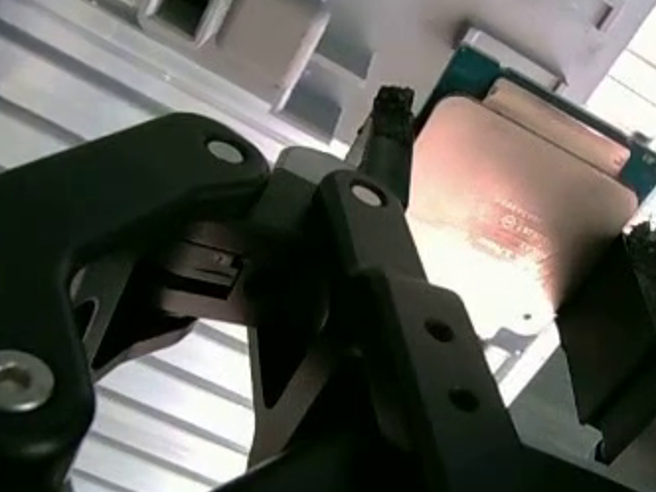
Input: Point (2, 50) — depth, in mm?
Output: 431mm
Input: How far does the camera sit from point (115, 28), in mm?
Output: 417mm
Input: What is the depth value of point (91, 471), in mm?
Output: 578mm
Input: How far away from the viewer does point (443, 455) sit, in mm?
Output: 69mm
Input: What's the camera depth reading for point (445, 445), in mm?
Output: 70mm
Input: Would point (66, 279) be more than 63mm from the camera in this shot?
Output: yes
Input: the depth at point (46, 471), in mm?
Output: 65mm
